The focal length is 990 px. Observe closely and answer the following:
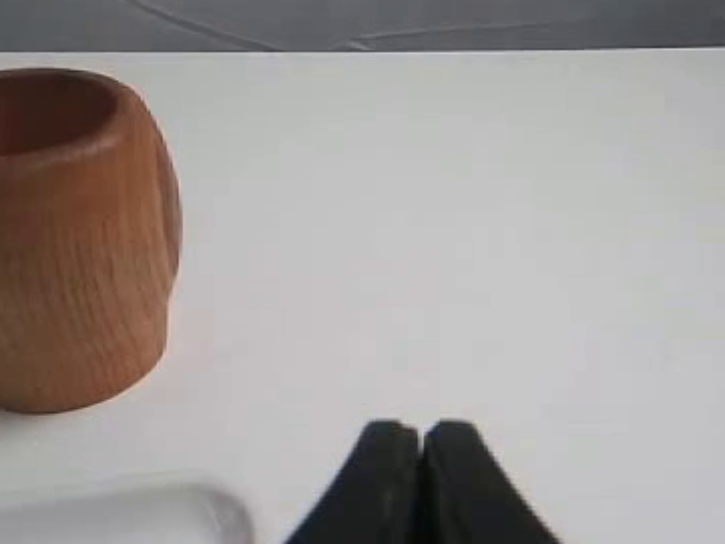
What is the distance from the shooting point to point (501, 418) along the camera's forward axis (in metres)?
0.39

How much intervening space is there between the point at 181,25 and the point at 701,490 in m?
0.60

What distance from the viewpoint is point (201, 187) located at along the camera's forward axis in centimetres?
53.7

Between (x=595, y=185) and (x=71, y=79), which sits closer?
(x=71, y=79)

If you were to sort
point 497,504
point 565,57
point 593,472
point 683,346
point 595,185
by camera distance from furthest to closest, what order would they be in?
point 565,57 > point 595,185 > point 683,346 > point 593,472 > point 497,504

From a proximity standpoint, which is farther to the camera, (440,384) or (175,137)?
(175,137)

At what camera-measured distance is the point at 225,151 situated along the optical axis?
56.9 cm

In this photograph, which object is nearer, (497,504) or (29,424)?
(497,504)

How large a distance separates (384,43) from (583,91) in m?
0.25

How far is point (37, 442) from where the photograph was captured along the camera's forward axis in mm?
379

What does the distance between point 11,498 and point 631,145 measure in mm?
387

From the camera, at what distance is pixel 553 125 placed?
23.47 inches

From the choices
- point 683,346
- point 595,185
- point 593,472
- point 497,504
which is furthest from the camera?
point 595,185

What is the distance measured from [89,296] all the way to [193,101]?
29.1cm

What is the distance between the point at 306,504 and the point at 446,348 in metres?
0.10

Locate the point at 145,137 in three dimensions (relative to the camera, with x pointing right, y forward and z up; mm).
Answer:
(-80, 370, 50)

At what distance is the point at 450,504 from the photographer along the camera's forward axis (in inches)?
3.69

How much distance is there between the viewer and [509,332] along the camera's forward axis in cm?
43.0

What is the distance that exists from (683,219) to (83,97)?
11.77 inches

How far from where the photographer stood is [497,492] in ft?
0.32

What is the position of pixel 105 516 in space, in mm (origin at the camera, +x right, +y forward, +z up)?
(-88, 347, -84)

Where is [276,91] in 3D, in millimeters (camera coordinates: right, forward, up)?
(-55, 639, 116)

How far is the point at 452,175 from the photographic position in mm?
545
